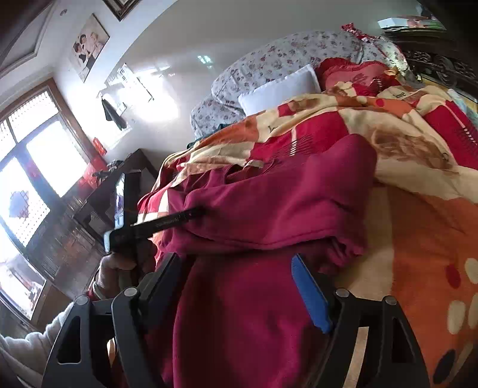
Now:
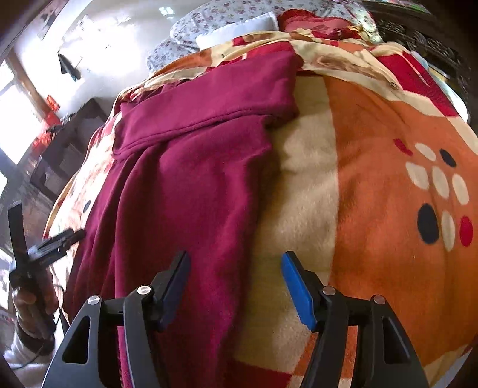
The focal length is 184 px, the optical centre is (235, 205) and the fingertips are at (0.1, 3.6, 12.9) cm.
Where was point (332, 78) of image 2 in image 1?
[398, 189]
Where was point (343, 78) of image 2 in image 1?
[408, 185]
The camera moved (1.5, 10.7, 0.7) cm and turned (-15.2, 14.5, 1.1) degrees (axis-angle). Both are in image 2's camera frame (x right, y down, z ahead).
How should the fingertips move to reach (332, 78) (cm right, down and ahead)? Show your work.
In image 1: (398, 189)
Lens distortion: too large to triangulate
Depth ≈ 18.4 cm
Right of the camera ≈ 13.7 cm
Down from the camera ≈ -18.0 cm
Offset = (right, down, depth) - fingertips = (13.7, -18.0, 18.4) - (0.1, 3.6, 12.9) = (13.6, -21.6, 5.5) cm
Would closing now pinch that exact spot? no
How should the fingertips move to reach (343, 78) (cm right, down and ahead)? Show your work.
In image 1: (408, 185)
Lens distortion: too large to triangulate
Depth ≈ 17.9 cm
Right of the camera ≈ 15.3 cm
Down from the camera ≈ -18.1 cm
Offset = (right, down, depth) - fingertips = (15.3, -18.1, 17.9) - (0.1, 3.6, 12.9) = (15.2, -21.7, 5.0) cm
Would closing now pinch that exact spot? no
